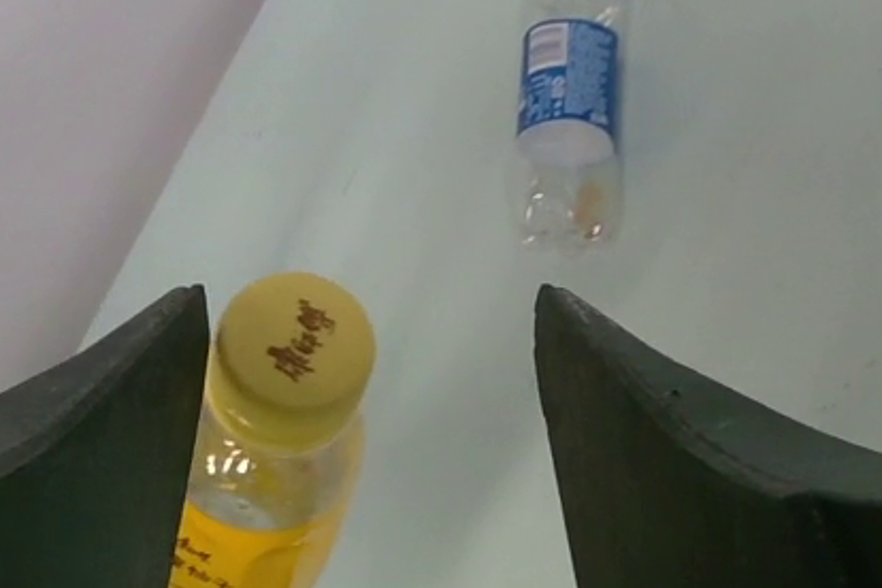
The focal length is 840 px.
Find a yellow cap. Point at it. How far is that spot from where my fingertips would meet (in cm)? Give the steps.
Where the fingertips would meet: pixel (369, 304), depth ≈ 14.9 cm
Yellow cap: pixel (292, 354), depth ≈ 14.6 cm
Ahead = object depth - fingertip depth = 14.6 - 14.9 = -0.3 cm
Right of the fingertips ≈ -1.3 cm
Down from the fingertips ≈ 0.9 cm
Distance = sqrt(ahead^2 + right^2 + down^2) = sqrt((-0.3)^2 + (-1.3)^2 + 0.9^2) = 1.6 cm
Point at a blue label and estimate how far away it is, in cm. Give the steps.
Location: (567, 54)
Opposite edges: (522, 76), (618, 83)
Size in pixels = sqrt((618 - 522)^2 + (83 - 76)^2) = 96 px
Actual size ≈ 5.9 cm
Depth = focal length * actual size / size in pixels = 840 * 5.9 / 96 = 51.6 cm
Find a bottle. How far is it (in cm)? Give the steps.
Location: (567, 160)
Opposite edges: (520, 86), (620, 88)
Size in pixels = sqrt((620 - 520)^2 + (88 - 86)^2) = 100 px
Actual size ≈ 6.1 cm
Depth = focal length * actual size / size in pixels = 840 * 6.1 / 100 = 51.2 cm
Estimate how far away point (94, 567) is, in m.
0.092
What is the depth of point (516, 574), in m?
0.457
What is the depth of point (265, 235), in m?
0.710
